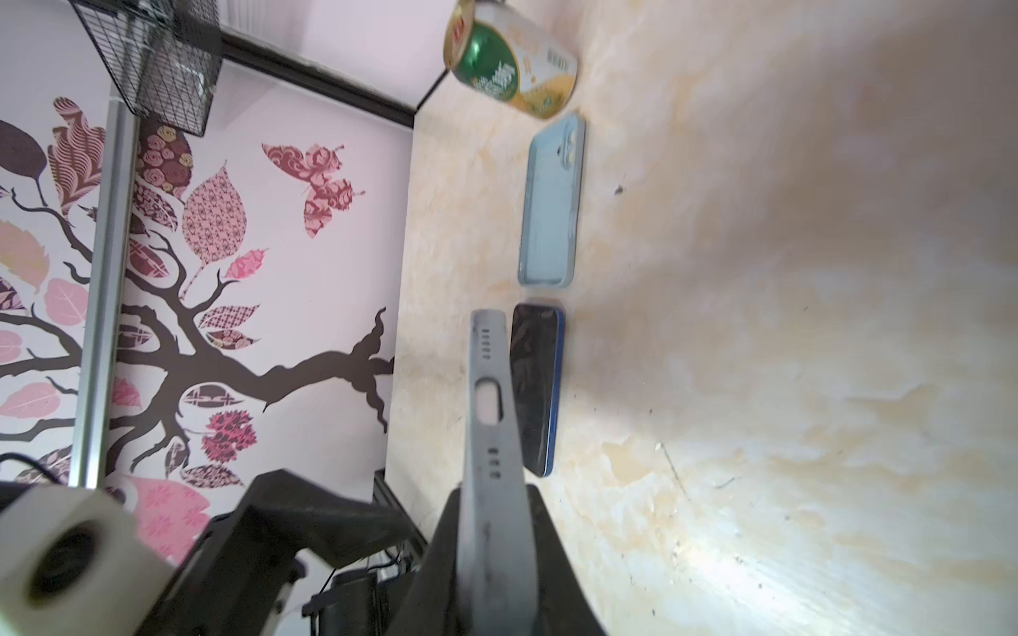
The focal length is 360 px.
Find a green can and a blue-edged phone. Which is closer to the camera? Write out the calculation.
Green can: pixel (512, 61), depth ≈ 29.8 cm
Blue-edged phone: pixel (537, 385), depth ≈ 33.3 cm
Comparison: 29.8 < 33.3
Answer: green can
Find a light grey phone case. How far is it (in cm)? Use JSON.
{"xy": [490, 418], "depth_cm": 7.9}
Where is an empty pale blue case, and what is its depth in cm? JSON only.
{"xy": [551, 204], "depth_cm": 35.2}
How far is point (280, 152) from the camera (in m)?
0.68
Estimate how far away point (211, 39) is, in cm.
59.6
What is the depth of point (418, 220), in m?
0.68
